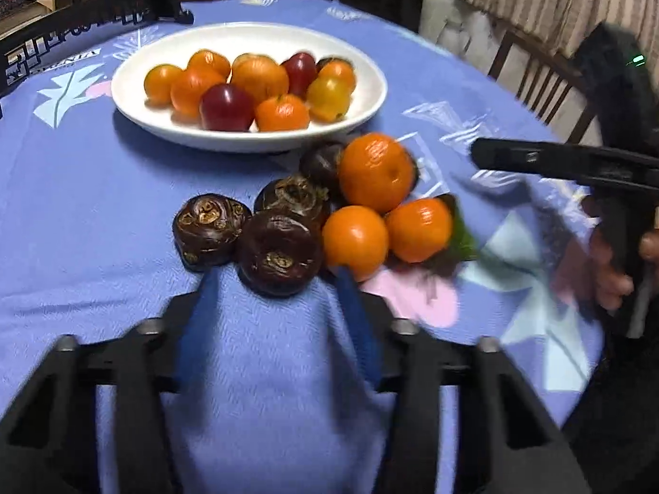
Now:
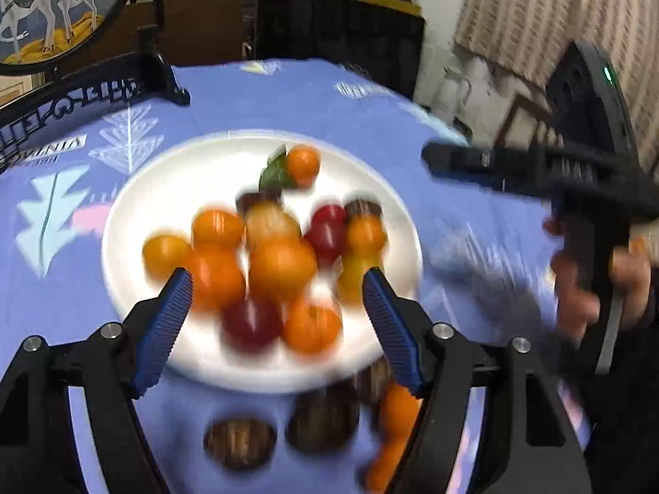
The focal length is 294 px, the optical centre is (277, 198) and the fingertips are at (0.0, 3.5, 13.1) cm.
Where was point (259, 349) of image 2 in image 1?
[233, 122]
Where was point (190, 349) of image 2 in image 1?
[179, 130]
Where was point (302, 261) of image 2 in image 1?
[273, 69]
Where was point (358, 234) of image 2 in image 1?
[327, 69]
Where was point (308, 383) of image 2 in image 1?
[277, 144]
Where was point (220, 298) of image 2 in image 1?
[203, 90]
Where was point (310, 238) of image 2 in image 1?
[284, 65]
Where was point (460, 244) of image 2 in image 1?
[436, 110]
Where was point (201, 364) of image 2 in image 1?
[187, 133]
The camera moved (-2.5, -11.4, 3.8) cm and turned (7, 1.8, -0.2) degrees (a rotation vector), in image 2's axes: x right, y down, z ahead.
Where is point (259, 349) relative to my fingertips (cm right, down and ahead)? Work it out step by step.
In image 1: (233, 122)
Lens distortion: too large to triangulate
Depth: about 15.2 cm
Right of the camera: about -1.0 cm
Down from the camera: about 8.6 cm
From the fingertips = (right, down, depth) - fingertips = (-1.0, 8.6, 15.2) - (0.0, 3.5, 13.1) = (-1.0, 5.1, 2.1) cm
Would the fingertips close on that exact spot? no
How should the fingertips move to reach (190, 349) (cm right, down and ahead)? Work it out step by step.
In image 1: (179, 130)
Lens distortion: too large to triangulate
Depth: about 15.4 cm
Right of the camera: about -5.2 cm
Down from the camera: about 9.0 cm
From the fingertips = (right, down, depth) - fingertips = (-5.2, 9.0, 15.4) - (0.0, 3.5, 13.1) = (-5.2, 5.5, 2.3) cm
Would the fingertips close on that exact spot? no
